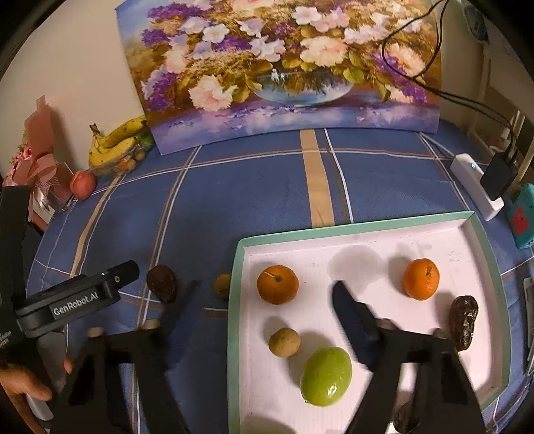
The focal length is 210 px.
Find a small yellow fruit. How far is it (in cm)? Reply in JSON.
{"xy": [222, 284], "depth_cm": 18.3}
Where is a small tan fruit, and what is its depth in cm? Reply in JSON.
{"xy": [284, 341], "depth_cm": 14.2}
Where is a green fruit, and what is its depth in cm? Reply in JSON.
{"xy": [326, 375], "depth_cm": 11.1}
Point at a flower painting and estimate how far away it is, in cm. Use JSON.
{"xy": [284, 67], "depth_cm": 25.0}
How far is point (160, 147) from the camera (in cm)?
36.7
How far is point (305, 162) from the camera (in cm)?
27.1
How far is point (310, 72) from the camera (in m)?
0.252
